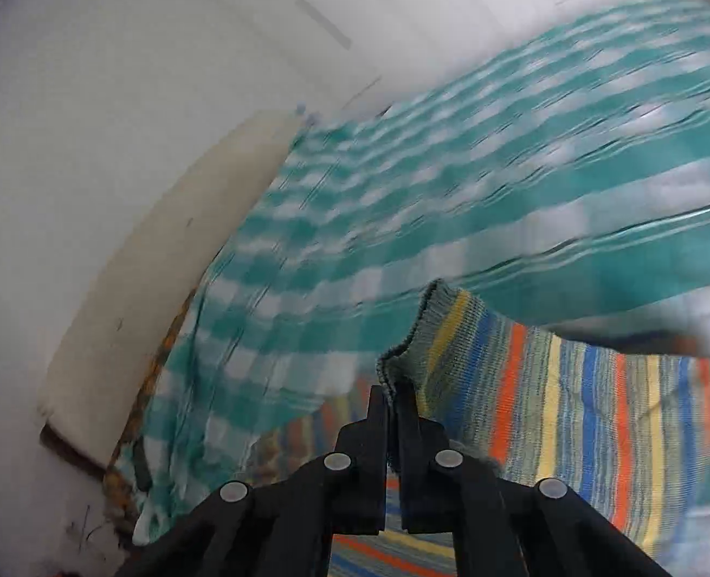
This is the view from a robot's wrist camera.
depth of the bedspread seen at column 492, row 197
Report lengths in cm. Format: JSON

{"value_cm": 50.0}

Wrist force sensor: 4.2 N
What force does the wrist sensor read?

It reads 4.2 N.

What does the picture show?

A black gripper holds the edge of a multicolored striped knit item above a green and white checked cloth.

Is the surface at column 154, row 460 or is the surface at column 314, row 209 the farther one from the camera? Format: JSON

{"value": "surface at column 314, row 209"}

Need to know the nearer one: the surface at column 262, row 142 or the surface at column 614, row 158. Format: JSON

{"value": "surface at column 614, row 158"}

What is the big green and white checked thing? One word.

Cloth

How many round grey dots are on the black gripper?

There are four round grey dots.

